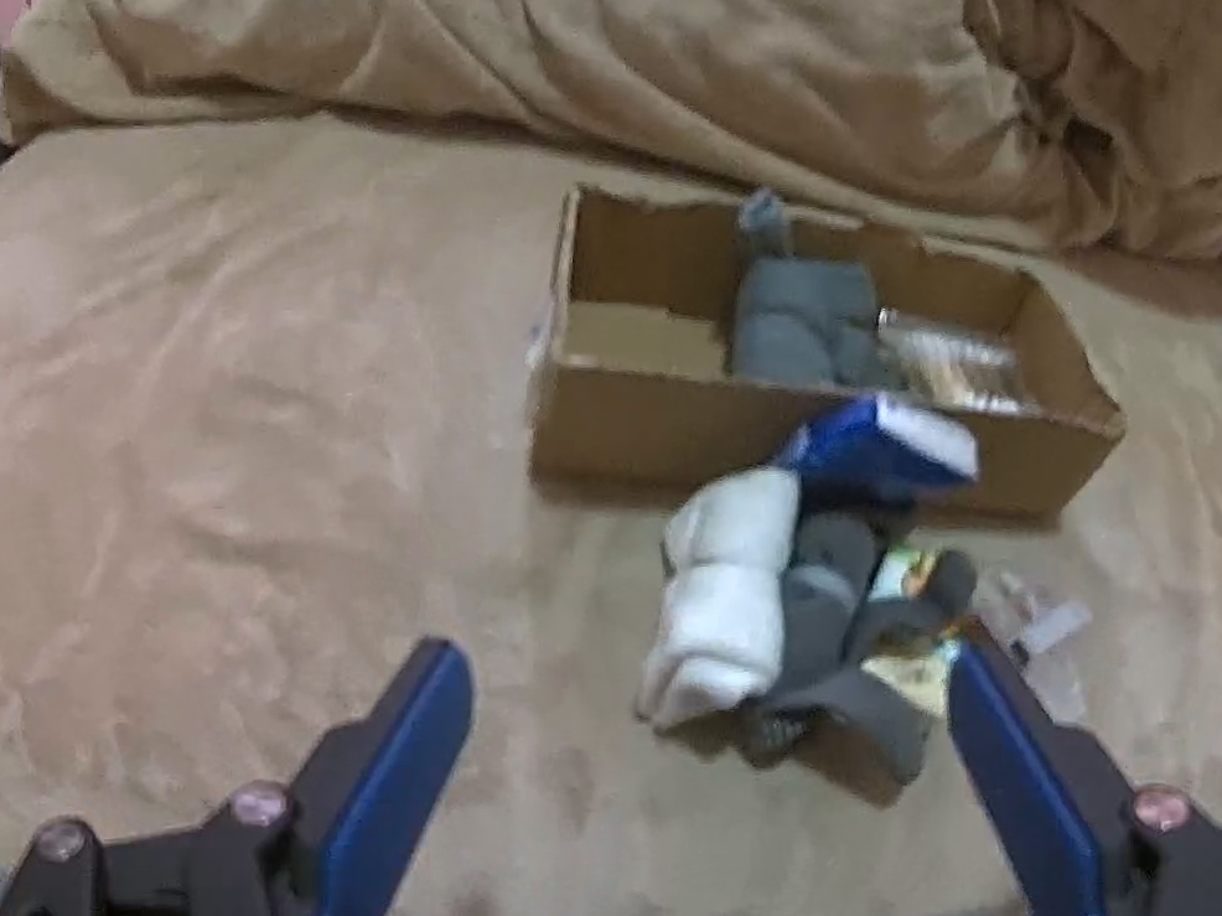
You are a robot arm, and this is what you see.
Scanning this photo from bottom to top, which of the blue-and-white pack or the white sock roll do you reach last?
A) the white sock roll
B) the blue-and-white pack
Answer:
B
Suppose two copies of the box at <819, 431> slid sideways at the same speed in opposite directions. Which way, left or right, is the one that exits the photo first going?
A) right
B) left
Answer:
A
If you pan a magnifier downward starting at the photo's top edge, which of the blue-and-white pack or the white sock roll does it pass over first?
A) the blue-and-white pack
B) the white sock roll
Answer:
A
